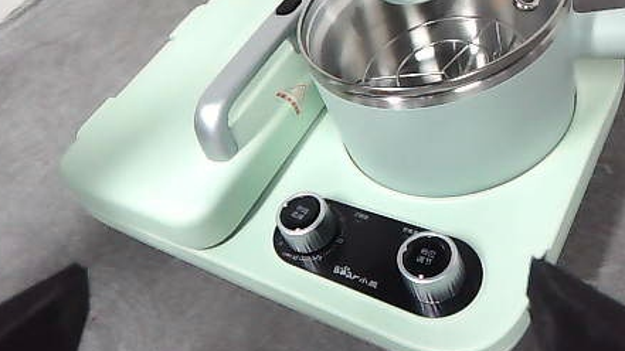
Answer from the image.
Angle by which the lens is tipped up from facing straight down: 44°
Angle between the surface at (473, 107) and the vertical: 3°
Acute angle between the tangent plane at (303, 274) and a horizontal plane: 12°
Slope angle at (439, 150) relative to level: 89°
